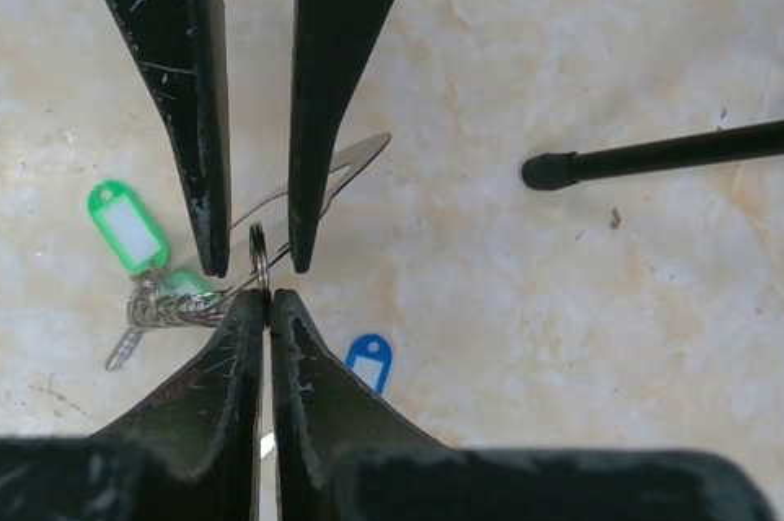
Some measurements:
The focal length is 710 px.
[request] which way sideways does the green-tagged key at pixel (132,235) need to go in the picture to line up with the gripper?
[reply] right
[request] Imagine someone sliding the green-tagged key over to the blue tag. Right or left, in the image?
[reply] right
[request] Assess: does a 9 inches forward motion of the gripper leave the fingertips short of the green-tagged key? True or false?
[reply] false
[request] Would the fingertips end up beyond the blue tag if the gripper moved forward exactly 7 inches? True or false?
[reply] true
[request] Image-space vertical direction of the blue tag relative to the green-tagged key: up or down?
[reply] down
